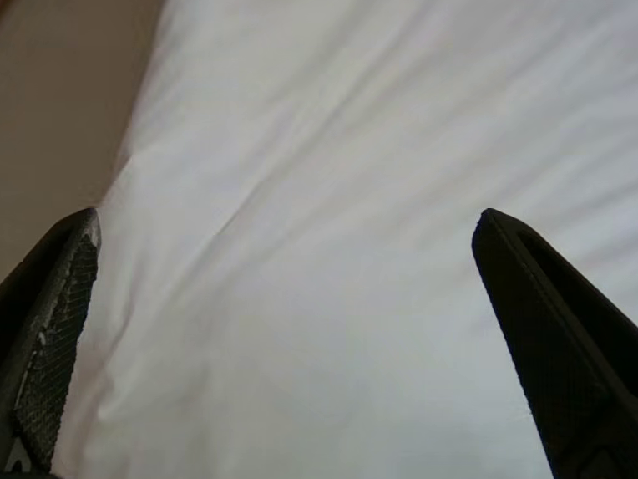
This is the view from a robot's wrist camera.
Question: Please report the distance between the lens and pixel <381, 236>. Measure in cm. Number only.
Answer: 51.3

Question: In terms of depth, which comes first from the camera: pixel <378, 475> or pixel <305, 71>?
Answer: pixel <378, 475>

Question: How far is pixel <365, 347> from me, looking through this camera in cm? Number only.
Answer: 45.2

